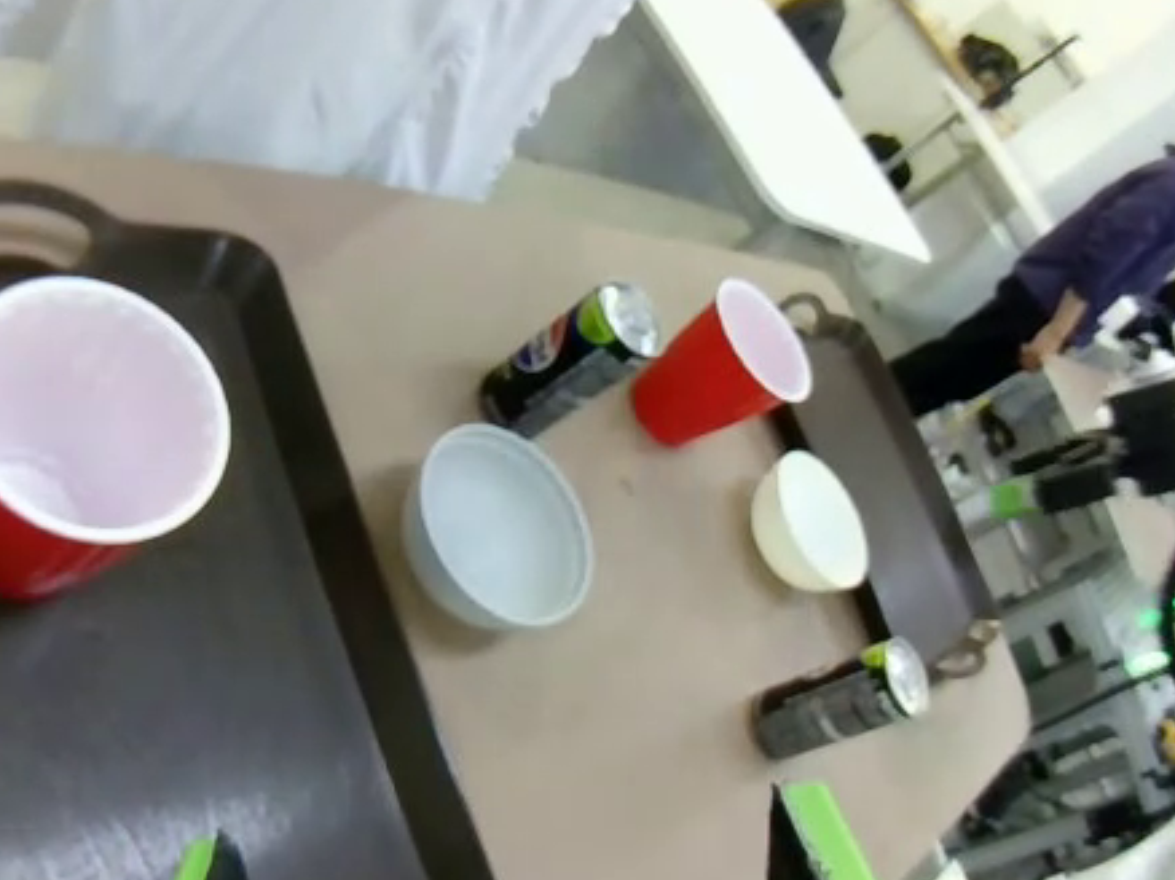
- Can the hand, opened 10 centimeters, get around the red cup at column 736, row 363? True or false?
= True.
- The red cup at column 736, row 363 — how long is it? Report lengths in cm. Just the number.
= 12.8
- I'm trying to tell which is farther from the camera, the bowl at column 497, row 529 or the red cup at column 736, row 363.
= red cup
